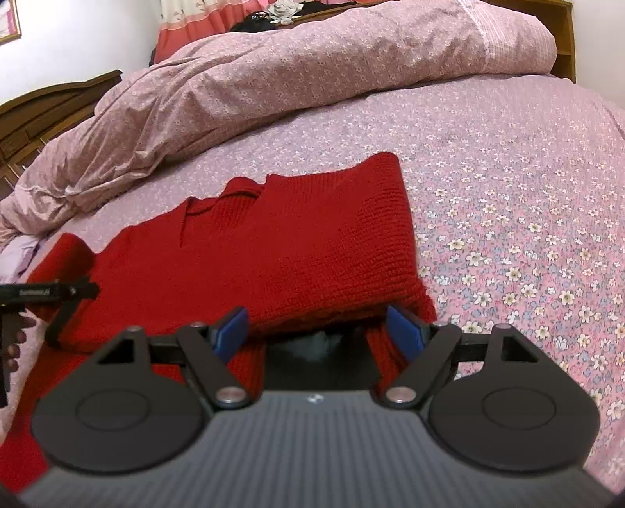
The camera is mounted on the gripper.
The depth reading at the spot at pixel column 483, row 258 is 18.3 centimeters.
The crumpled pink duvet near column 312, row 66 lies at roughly 48.4 centimeters from the camera.
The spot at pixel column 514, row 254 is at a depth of 17.5 centimeters.
